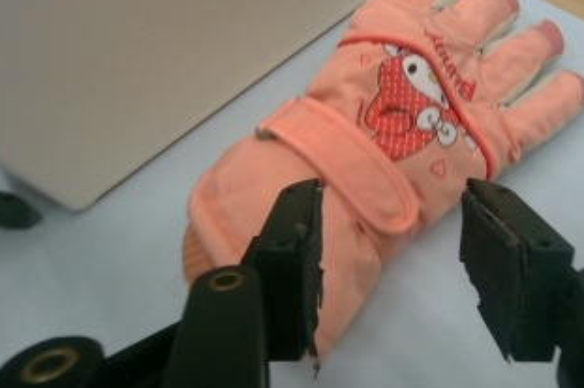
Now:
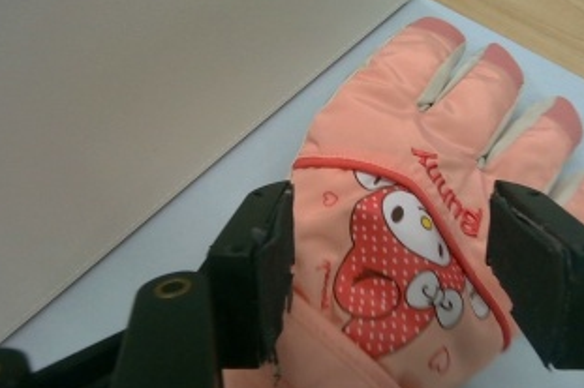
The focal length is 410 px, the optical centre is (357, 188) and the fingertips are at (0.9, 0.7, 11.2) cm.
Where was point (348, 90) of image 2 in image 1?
out of view
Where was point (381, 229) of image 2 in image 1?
[400, 78]
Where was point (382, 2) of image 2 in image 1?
out of view
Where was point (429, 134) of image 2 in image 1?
[438, 26]
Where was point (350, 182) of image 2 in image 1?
[379, 50]
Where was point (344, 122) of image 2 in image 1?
[376, 14]
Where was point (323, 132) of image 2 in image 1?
[361, 20]
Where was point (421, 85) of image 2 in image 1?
out of view
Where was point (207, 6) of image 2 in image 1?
out of view
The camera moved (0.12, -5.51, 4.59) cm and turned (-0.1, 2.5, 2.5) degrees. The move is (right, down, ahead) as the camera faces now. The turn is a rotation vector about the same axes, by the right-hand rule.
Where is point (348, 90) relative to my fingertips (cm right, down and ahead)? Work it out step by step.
Match in image 1: out of view, so can't triangulate
Depth: about 13.9 cm
Right of the camera = (x - centre x) * depth / focal length = (348 - 357) * 13.9 / 410 = -0.3 cm
Down from the camera = (y - centre y) * depth / focal length = (90 - 188) * 13.9 / 410 = -3.3 cm
From the fingertips = (right, down, depth) - fingertips = (-0.3, -3.3, 13.9) - (0.9, 0.7, 11.2) = (-1.2, -4.0, 2.7) cm
Between the fingers? no
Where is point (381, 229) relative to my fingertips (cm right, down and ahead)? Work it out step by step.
Match in image 1: (400, 78)
Lens distortion: small
With the camera's turn undone = (400, 78) rotated by (0.1, -2.5, -2.5) degrees = (377, 76)
Parallax in y = 76 - 229 = -153 px
Pixels from centre = 76 - 188 = -112 px
Depth = (focal length * move down - pixels from centre * move ahead) / parallax = (410 * (-5.51) - (-112) * 4.59) / (-153) = (-2259.1 - (-514.08)) / (-153) = -1745.02 / (-153) = 11.4 cm
Right of the camera = (x - centre x) * depth / focal length = (381 - 357) * 11.4 / 410 = 0.7 cm
Down from the camera = (y - centre y) * depth / focal length = (229 - 188) * 11.4 / 410 = 1.1 cm
From the fingertips = (right, down, depth) - fingertips = (0.7, 1.1, 11.4) - (0.9, 0.7, 11.2) = (-0.2, 0.4, 0.2) cm
Between the fingers? yes
